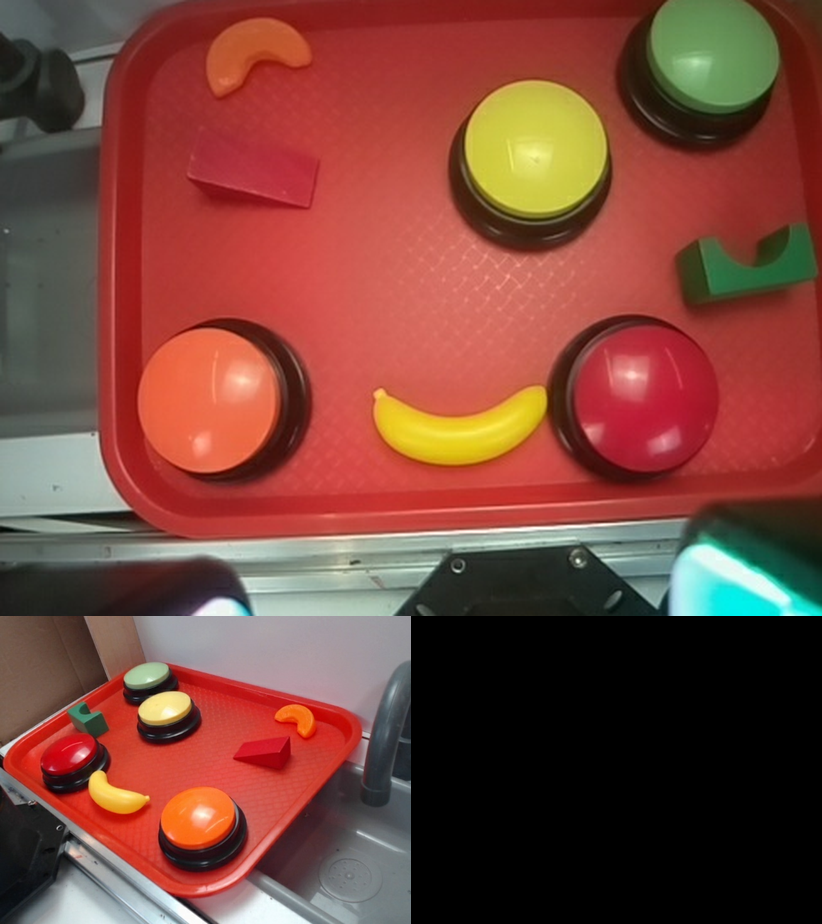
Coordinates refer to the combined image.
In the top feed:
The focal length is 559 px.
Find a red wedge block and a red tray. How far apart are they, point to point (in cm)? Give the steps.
Red wedge block: pixel (255, 172), depth ≈ 29.2 cm
Red tray: pixel (399, 268), depth ≈ 29.9 cm
Offset across the image ≈ 9.2 cm
Depth offset = 29.9 - 29.2 = 0.7 cm
Distance = √(offset across the image² + depth offset²) = √(9.2² + 0.7²) = 9.2 cm
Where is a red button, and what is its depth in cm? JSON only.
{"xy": [642, 395], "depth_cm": 26.0}
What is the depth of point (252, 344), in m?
0.269
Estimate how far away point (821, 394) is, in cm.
29.5
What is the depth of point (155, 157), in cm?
30.3
